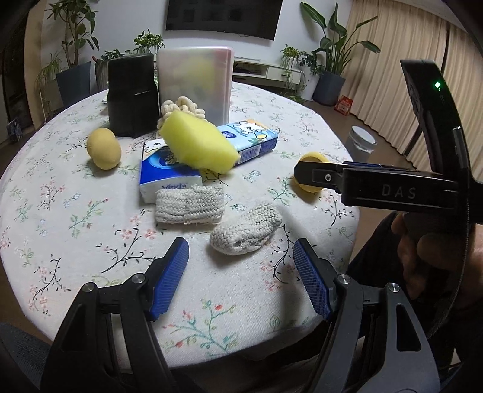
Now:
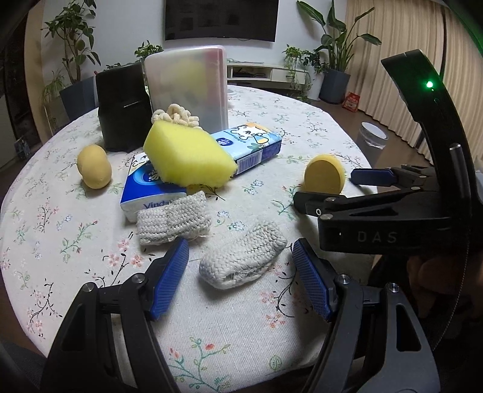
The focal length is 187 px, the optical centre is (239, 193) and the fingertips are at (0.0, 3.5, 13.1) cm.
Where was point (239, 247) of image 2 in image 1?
[244, 220]
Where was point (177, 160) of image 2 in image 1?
[192, 147]
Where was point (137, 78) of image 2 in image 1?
[149, 69]
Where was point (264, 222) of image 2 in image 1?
[264, 203]
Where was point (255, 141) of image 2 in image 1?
[255, 136]
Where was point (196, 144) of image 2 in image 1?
[208, 134]
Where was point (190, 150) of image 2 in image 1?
[203, 139]
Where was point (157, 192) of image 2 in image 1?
[174, 175]
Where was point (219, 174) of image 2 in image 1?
[226, 162]
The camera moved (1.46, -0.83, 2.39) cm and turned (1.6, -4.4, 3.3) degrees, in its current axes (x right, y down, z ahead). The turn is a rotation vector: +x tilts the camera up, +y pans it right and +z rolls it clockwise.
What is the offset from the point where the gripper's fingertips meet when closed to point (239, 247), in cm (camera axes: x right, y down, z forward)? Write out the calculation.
Match in image 1: (244, 220)
Lens distortion: small
Without the rotation = (244, 220) rotated by (-1.6, 4.4, -3.3) degrees = (260, 225)
Shift in y = 225 − 247 = -22 px
Pixels from centre = 225 − 193 = 32 px
Depth = (focal length × move down − pixels from centre × move ahead) ÷ shift = (187 × (-0.83) − 32 × 2.39) ÷ (-22) = (-155.21 − 76.48) ÷ (-22) = -231.69 ÷ (-22) = 10.5 cm
Right of the camera = (x − centre x) × depth ÷ focal length = (239 − 239) × 10.5 ÷ 187 = 0.0 cm
Down from the camera = (y − centre y) × depth ÷ focal length = (247 − 193) × 10.5 ÷ 187 = 3.0 cm
Offset = (right, down, depth) − fingertips = (0.0, 3.0, 10.5) − (0.0, 3.5, 13.1) = (0.0, -0.5, -2.6) cm
Would the fingertips close on that exact spot? maybe
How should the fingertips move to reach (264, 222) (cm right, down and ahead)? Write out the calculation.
Match in image 1: (264, 203)
Lens distortion: small
Without the rotation = (264, 203) rotated by (-1.6, 4.4, -3.3) degrees = (280, 207)
Shift in x = 280 − 264 = 16 px
Pixels from centre = 280 − 239 = 41 px
Depth = (focal length × move right − pixels from centre × move ahead) ÷ shift = (187 × 1.46 − 41 × 2.39) ÷ 16 = (273.02 − 97.99) ÷ 16 = 175.03 ÷ 16 = 10.9 cm
Right of the camera = (x − centre x) × depth ÷ focal length = (264 − 239) × 10.9 ÷ 187 = 1.5 cm
Down from the camera = (y − centre y) × depth ÷ focal length = (222 − 193) × 10.9 ÷ 187 = 1.7 cm
Offset = (right, down, depth) − fingertips = (1.5, 1.7, 10.9) − (0.0, 3.5, 13.1) = (1.5, -1.8, -2.2) cm
Would the fingertips close on that exact spot? no
